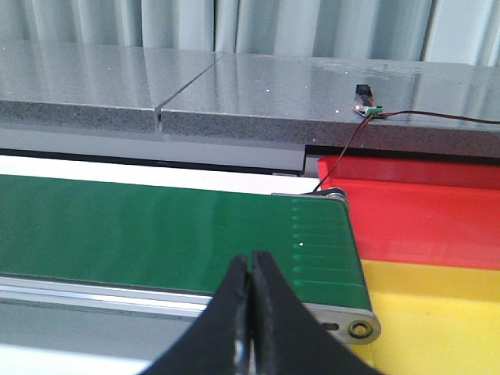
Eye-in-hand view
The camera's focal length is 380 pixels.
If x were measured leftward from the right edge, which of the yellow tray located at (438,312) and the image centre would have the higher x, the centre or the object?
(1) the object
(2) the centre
(2) the centre
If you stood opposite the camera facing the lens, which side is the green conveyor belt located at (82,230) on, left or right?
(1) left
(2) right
(2) right
